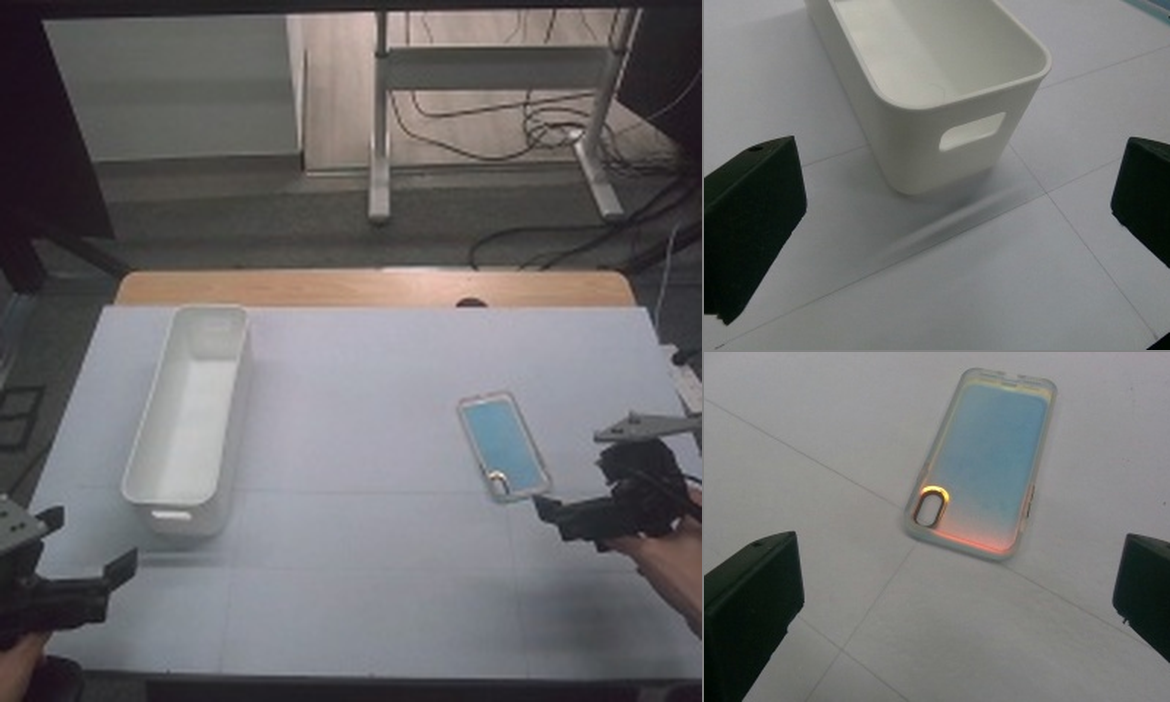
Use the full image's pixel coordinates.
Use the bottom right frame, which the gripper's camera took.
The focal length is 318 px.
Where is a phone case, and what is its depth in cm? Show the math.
Position in the image: (991, 445)
Edges: (933, 444), (1036, 476)
Apparent size = sqrt((1036 - 933)^2 + (476 - 444)^2) = 108 px
Physical size ≈ 7.8 cm
Depth = focal length * physical size / apparent size = 318 * 7.8 / 108 = 23.0 cm
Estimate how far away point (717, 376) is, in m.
0.288
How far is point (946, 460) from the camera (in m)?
0.232
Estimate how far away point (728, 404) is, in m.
0.273
